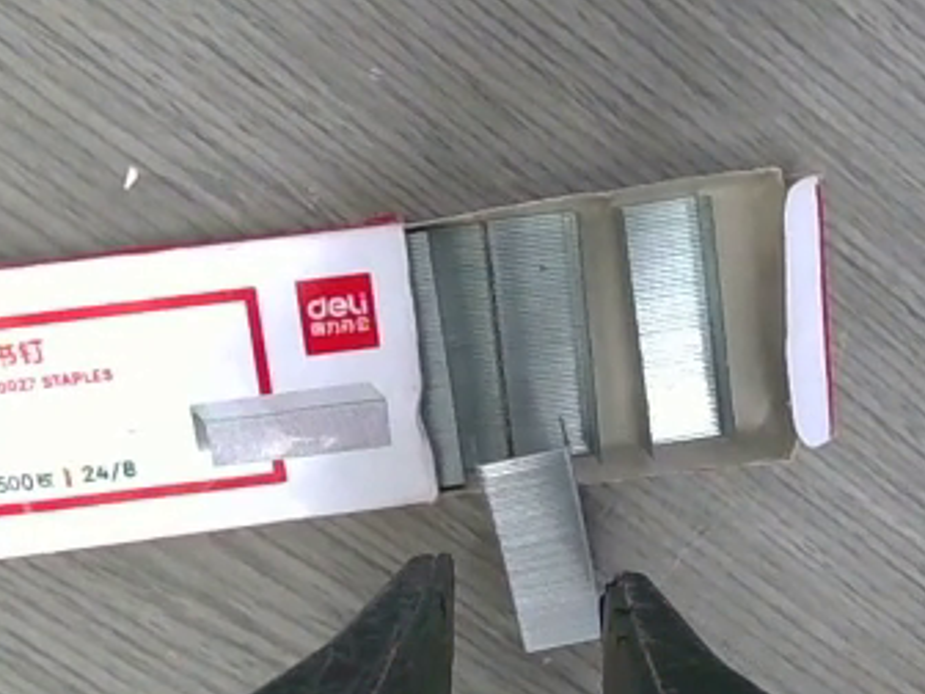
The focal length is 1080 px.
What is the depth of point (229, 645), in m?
0.165
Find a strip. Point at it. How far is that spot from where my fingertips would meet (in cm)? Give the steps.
Where the fingertips would meet: at (523, 589), depth ≈ 14.9 cm
Strip: at (529, 488), depth ≈ 15.8 cm
Forward = object depth - fingertip depth = 15.8 - 14.9 = 0.9 cm
Right of the fingertips ≈ 0.1 cm
Down from the fingertips ≈ -1.4 cm
Distance = √(forward² + right² + down²) = √(0.9² + 0.1² + (-1.4)²) = 1.7 cm
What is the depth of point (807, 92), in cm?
15.3
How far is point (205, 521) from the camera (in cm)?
14.8
